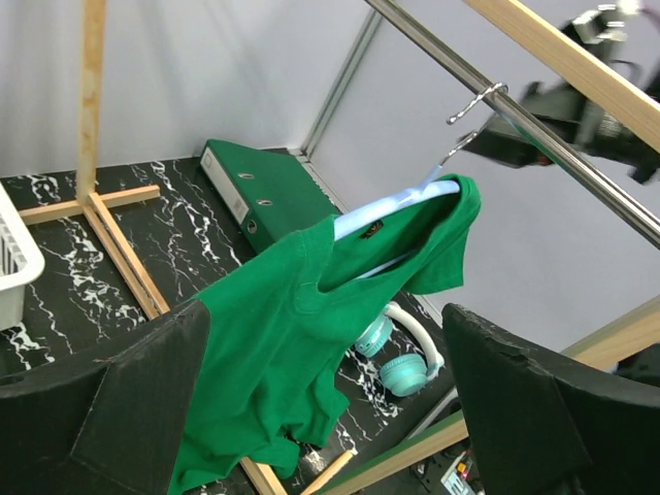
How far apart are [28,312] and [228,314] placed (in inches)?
20.07

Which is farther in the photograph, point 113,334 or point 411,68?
point 411,68

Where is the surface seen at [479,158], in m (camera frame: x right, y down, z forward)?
(0.318, -0.200, 0.863)

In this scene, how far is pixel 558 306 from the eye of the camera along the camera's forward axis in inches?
33.02

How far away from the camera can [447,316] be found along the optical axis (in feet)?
0.482

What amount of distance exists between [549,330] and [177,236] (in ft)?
2.611

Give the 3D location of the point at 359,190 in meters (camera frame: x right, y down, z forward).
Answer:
(0.077, -0.168, 1.105)

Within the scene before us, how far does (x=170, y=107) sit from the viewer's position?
0.781 m

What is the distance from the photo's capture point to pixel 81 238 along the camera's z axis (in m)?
0.666

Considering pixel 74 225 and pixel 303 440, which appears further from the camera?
pixel 74 225

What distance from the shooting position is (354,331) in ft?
1.338

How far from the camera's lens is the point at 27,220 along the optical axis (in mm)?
634

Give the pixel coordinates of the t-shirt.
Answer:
[279,351]

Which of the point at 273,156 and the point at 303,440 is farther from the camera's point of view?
the point at 273,156

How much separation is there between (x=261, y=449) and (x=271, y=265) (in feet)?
1.364

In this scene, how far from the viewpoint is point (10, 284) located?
1.428ft

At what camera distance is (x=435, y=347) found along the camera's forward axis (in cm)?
88.1

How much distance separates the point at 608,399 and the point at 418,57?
3.163 feet
